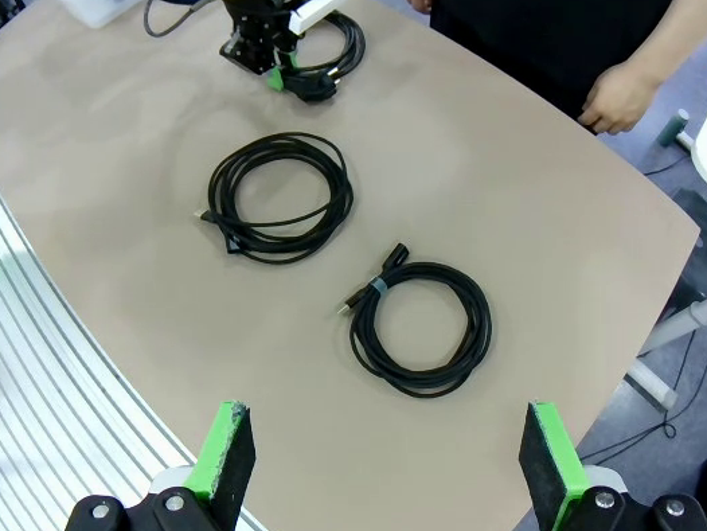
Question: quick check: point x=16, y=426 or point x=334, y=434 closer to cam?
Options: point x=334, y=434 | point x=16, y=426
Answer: point x=334, y=434

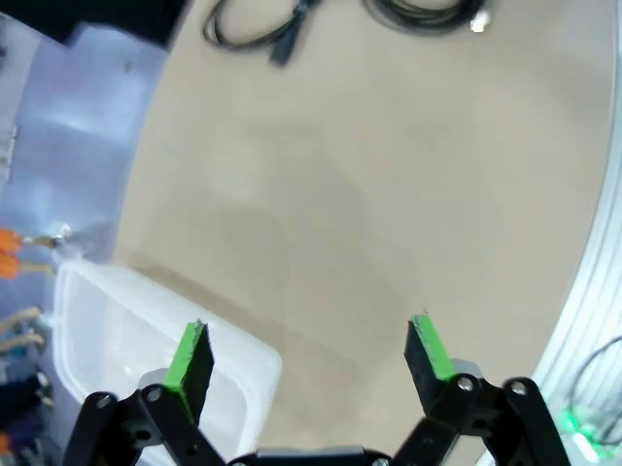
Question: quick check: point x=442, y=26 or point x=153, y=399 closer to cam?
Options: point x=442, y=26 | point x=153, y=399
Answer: point x=153, y=399

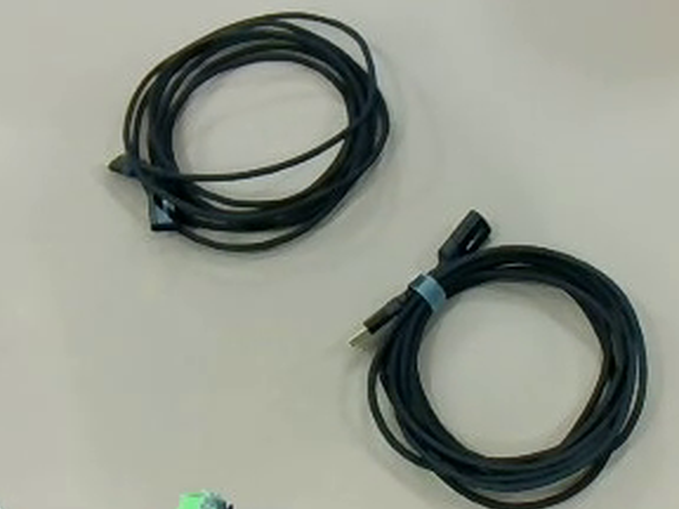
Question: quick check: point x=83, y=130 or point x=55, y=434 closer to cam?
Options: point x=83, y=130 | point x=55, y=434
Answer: point x=55, y=434

